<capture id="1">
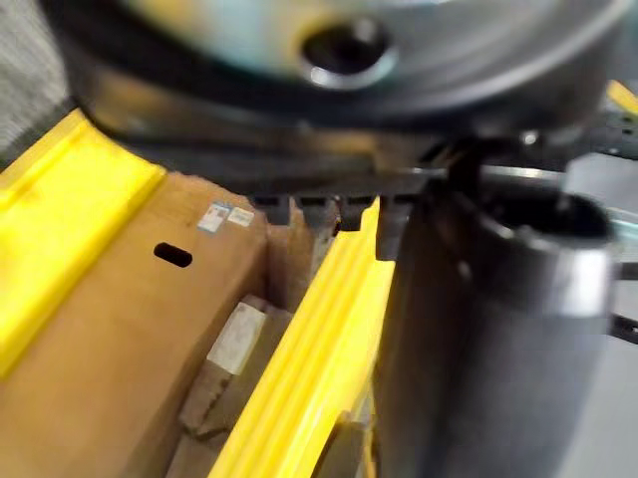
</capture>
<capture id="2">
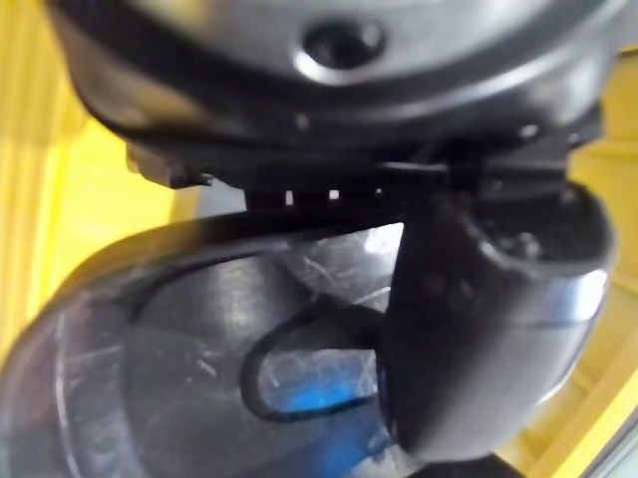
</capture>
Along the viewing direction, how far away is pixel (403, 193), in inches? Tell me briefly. Roughly 2.7 inches from the viewpoint.
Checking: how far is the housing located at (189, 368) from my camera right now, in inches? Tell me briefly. I'd estimate 3.1 inches.
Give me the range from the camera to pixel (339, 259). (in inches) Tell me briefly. Depth: 3.5 inches.
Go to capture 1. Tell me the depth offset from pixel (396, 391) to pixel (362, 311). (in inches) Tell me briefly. 7.0 inches.
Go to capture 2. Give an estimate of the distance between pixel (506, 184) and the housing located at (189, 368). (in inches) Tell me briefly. Approximately 3.3 inches.
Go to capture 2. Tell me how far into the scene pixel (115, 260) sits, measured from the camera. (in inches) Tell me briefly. 2.7 inches or so.
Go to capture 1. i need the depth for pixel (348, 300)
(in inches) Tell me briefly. Roughly 9.3 inches from the viewpoint.
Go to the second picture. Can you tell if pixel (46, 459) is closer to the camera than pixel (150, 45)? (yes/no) No.
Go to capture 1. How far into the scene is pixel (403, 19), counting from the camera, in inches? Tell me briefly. 1.4 inches.
